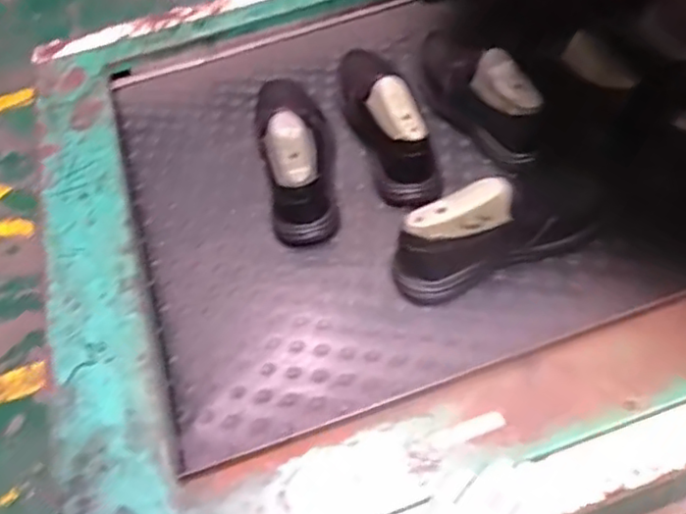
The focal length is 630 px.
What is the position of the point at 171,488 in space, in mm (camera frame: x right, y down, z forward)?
(-165, 223, 606)

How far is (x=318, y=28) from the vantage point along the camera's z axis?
108.4 cm

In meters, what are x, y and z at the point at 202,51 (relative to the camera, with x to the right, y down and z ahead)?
(-0.242, -0.354, 1.086)

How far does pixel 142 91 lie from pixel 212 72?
12.0 centimetres

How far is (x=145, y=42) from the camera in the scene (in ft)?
3.614

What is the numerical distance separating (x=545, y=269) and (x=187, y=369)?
42.7 centimetres

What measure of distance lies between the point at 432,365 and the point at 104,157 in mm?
577

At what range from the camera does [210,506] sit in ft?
1.949

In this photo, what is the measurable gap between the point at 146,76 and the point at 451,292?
26.10 inches

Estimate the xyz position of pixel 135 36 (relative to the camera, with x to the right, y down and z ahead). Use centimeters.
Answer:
(-36.4, -38.8, 110.9)

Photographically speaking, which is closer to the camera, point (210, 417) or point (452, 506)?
point (452, 506)

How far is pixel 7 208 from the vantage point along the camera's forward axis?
232.5 cm

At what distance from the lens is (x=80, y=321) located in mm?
746

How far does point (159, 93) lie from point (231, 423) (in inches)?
24.36

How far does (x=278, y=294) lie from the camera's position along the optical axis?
0.761 metres

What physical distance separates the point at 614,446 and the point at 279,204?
454 millimetres

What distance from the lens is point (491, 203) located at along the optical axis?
678 millimetres

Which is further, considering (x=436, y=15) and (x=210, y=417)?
(x=436, y=15)

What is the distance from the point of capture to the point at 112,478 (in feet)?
2.033

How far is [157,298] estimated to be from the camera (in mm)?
775

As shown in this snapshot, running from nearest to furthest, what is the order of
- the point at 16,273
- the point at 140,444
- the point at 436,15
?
the point at 140,444 < the point at 436,15 < the point at 16,273

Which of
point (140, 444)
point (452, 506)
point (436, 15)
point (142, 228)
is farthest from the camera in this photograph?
point (436, 15)

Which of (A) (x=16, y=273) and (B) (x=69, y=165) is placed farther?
(A) (x=16, y=273)
